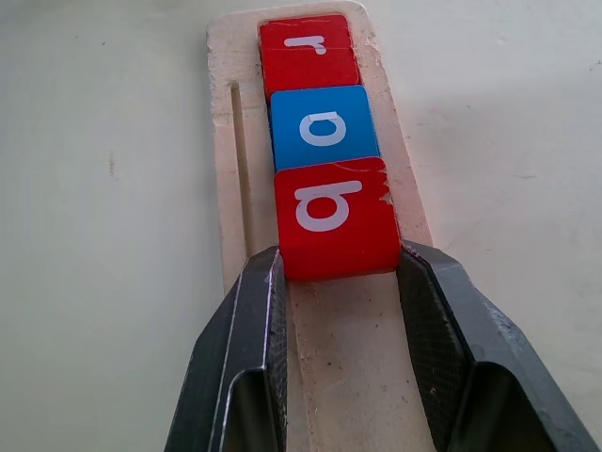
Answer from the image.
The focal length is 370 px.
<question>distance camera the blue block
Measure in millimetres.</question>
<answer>roughly 106 mm</answer>
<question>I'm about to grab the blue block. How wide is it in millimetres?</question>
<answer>roughly 29 mm</answer>
